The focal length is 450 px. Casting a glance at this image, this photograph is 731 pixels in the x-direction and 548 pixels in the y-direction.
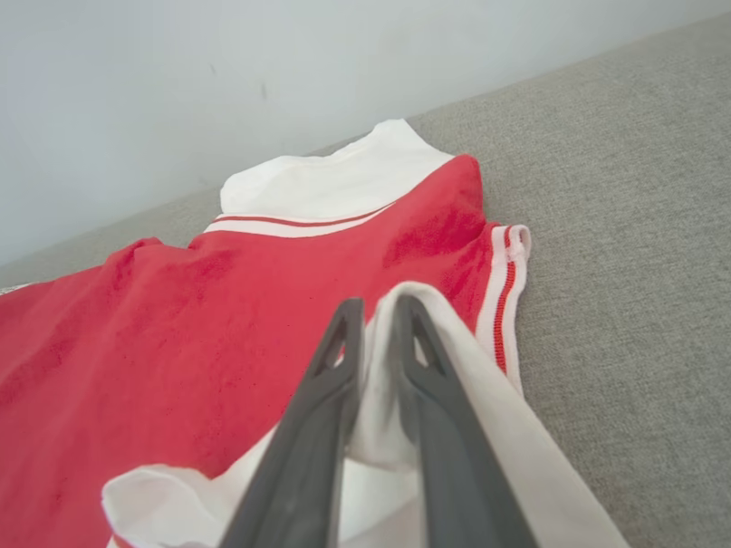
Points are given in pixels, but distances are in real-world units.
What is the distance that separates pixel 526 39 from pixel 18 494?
18.72 inches

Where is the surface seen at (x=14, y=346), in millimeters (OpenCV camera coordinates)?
(-209, 43, 271)

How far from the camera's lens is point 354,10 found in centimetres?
39.4

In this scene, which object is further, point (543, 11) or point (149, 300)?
point (543, 11)

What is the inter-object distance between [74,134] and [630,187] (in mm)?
518

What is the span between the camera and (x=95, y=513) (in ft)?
0.541

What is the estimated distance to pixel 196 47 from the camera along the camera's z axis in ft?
1.375

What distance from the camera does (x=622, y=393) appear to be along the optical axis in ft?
0.429

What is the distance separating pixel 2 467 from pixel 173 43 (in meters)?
0.364

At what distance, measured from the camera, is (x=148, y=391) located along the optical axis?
0.193 m

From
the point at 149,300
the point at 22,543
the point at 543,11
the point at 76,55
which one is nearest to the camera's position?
the point at 22,543

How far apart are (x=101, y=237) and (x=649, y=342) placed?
397 mm

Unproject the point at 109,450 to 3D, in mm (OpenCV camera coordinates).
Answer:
(-103, 72, 180)

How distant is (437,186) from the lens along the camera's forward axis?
188mm

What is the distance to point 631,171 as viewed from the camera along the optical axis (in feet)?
0.629

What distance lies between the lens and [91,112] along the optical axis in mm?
462

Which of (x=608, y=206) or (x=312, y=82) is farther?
(x=312, y=82)

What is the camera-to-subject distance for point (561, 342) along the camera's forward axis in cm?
14.9

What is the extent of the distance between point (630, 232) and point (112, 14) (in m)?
0.448

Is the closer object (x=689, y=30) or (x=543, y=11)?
(x=689, y=30)

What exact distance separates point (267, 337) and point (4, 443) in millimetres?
149

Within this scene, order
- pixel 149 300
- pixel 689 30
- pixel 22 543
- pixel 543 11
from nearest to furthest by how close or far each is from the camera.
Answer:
1. pixel 22 543
2. pixel 149 300
3. pixel 689 30
4. pixel 543 11

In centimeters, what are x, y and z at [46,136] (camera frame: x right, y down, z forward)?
(-32.9, -14.2, 48.2)
